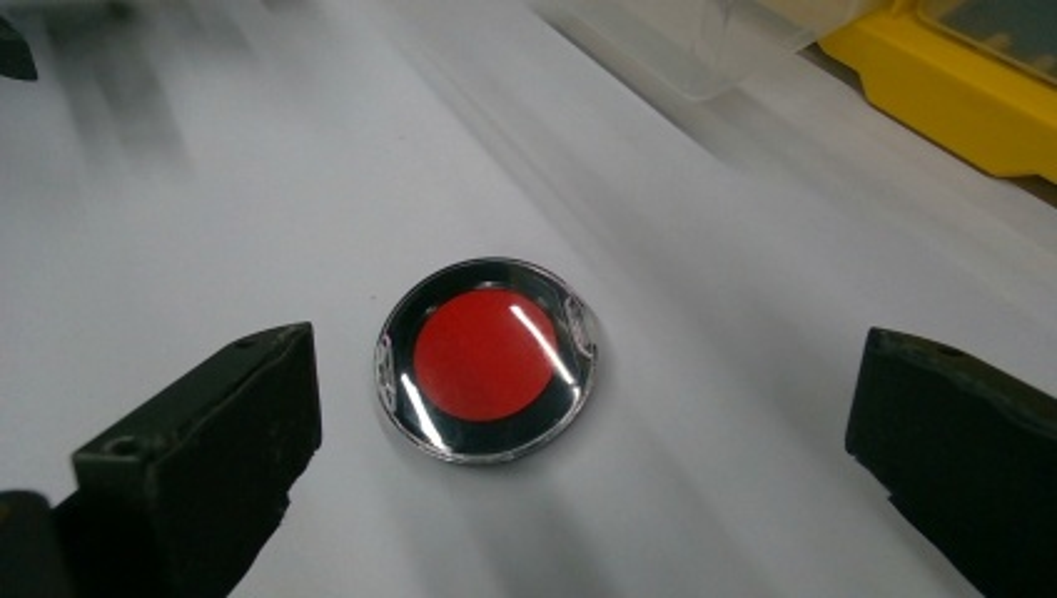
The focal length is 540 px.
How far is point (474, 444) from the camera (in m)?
0.137
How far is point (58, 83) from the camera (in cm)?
24.8
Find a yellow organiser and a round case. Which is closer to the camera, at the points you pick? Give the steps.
Yellow organiser: pixel (961, 75), depth ≈ 16.8 cm
Round case: pixel (484, 362), depth ≈ 14.8 cm
Comparison: 14.8 < 16.8
Answer: round case
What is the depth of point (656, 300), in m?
0.163
